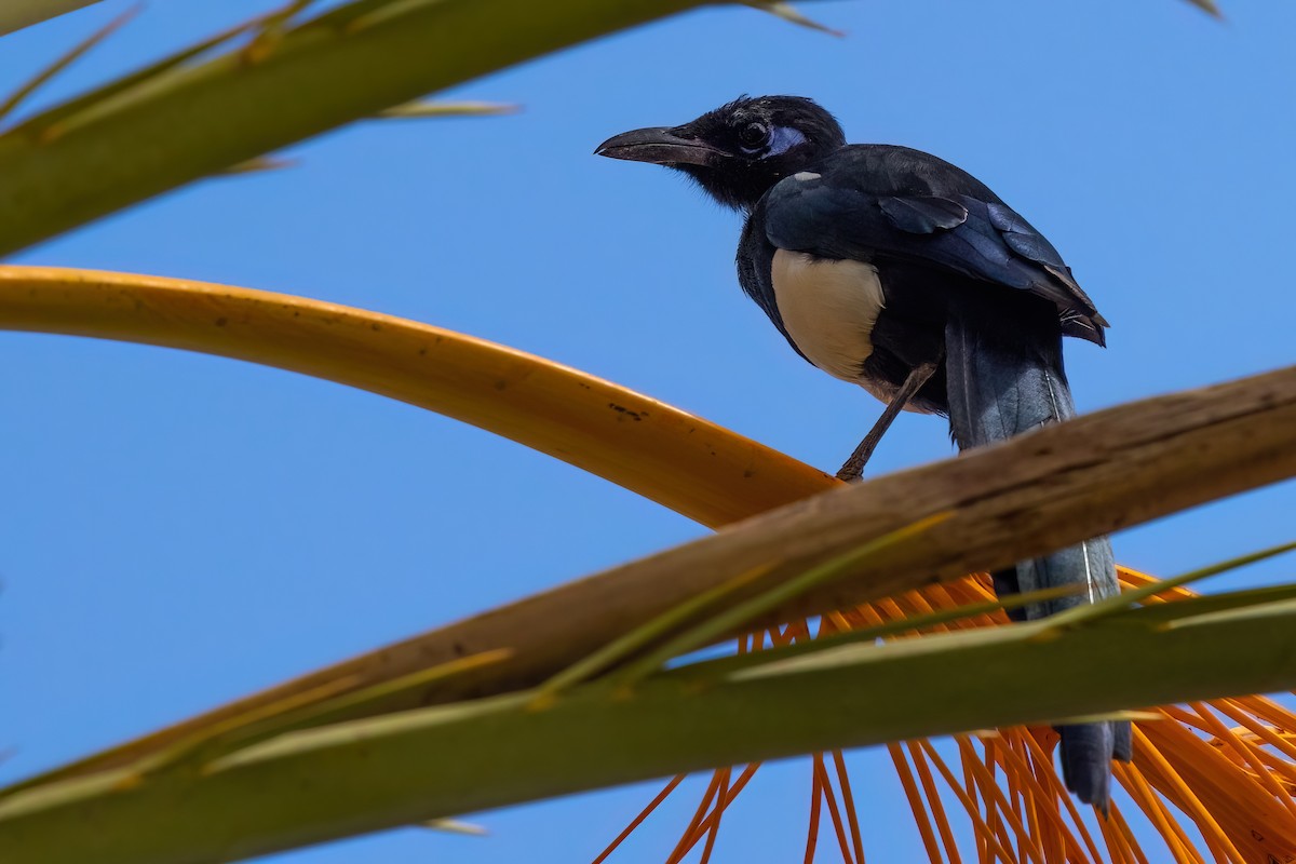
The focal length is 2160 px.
distance from camera to the bird (centimetres) = 65.8
